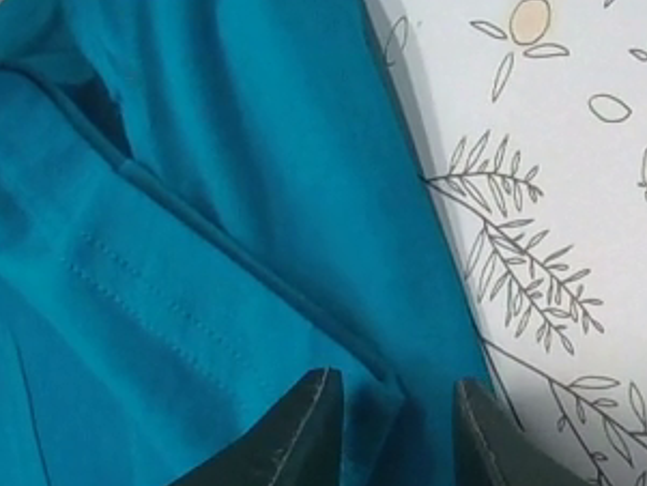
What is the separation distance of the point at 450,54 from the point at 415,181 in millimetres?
27

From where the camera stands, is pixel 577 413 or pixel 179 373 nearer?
pixel 577 413

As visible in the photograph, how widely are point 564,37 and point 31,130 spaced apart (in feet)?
0.434

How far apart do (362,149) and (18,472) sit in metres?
0.169

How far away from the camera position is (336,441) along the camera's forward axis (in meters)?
0.143

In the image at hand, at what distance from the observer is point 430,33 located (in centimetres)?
17.6

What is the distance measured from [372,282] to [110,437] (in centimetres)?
10.9

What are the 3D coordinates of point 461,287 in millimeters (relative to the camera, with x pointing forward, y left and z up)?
(161, -27, -9)

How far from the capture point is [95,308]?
18.7 cm

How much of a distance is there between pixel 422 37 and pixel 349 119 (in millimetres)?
24

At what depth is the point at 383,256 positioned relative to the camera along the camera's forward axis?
6.41 inches

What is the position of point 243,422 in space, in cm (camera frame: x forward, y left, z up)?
(16.9, 1.6, -3.6)

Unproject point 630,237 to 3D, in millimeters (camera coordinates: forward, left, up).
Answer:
(138, -52, 1)

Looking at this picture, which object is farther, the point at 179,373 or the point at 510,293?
the point at 179,373

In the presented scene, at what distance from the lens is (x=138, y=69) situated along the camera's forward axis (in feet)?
0.654

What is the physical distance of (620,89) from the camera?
0.143 m

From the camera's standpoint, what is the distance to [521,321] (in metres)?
0.151

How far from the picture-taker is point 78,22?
0.217 meters

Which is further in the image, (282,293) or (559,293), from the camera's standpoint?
(282,293)

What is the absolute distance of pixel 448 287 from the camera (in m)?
0.160

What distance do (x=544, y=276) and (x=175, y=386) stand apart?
0.260 ft

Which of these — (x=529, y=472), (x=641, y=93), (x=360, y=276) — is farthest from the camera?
(x=360, y=276)

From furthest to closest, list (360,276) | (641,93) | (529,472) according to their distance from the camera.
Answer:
(360,276) → (641,93) → (529,472)
